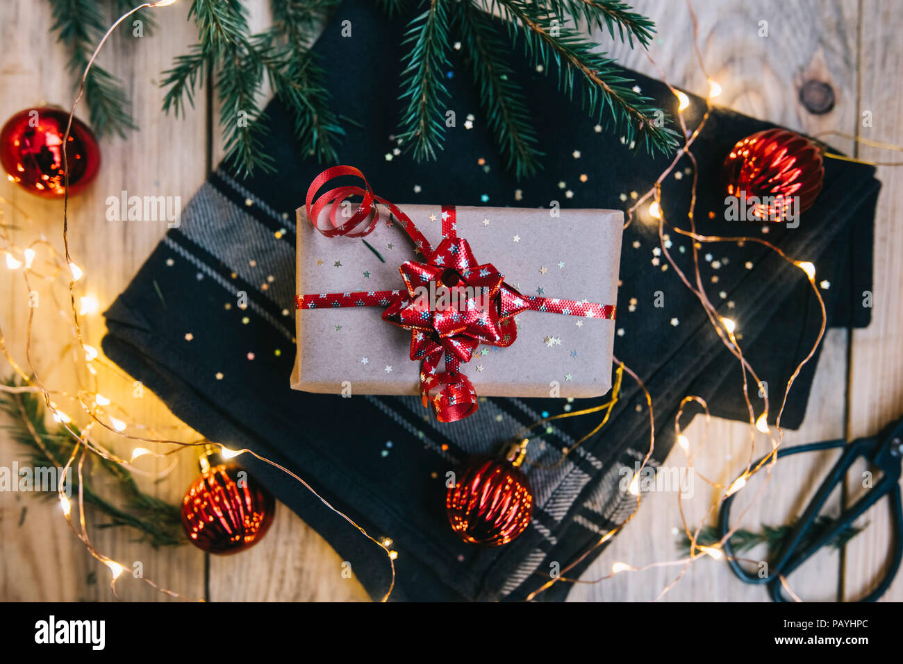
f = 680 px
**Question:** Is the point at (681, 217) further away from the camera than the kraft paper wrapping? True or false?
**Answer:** true

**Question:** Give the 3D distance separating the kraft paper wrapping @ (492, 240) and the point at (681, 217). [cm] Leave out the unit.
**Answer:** 15.7

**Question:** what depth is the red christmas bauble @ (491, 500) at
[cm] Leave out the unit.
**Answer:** 42.6

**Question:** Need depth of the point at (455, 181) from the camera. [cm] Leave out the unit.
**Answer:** 46.3

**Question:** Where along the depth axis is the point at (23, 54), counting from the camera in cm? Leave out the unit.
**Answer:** 47.0

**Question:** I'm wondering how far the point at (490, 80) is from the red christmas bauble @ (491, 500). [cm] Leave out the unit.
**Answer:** 27.0

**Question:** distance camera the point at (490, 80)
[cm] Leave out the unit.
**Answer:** 44.0

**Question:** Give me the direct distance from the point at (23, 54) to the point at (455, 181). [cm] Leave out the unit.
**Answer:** 31.3

